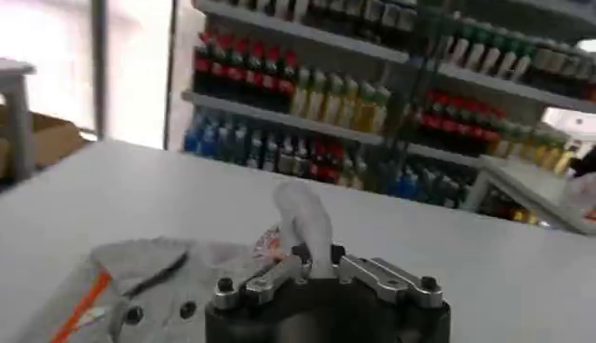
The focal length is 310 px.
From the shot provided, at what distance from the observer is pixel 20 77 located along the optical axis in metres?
0.88

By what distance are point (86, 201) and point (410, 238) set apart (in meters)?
0.49

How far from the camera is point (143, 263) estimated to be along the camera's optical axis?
305 mm

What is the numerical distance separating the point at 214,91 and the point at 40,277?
1.12m

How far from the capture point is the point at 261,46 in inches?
53.27

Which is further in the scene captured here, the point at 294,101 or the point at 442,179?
the point at 442,179

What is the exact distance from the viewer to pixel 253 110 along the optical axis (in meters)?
1.30

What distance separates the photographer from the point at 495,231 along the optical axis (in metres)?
0.63

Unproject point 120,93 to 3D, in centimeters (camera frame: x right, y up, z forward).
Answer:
(-110.3, 50.6, 188.8)

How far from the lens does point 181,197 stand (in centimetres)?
46.5

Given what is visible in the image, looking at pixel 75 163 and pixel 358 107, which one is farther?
pixel 358 107

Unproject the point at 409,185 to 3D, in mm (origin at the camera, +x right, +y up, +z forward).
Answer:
(530, -50, 1476)

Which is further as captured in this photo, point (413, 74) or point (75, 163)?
point (413, 74)

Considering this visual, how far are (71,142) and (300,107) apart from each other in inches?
55.41

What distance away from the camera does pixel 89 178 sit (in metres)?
0.45

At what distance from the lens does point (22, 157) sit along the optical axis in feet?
3.15

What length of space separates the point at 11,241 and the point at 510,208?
188.8 cm

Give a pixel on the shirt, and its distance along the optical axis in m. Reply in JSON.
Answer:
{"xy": [153, 266], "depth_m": 0.303}
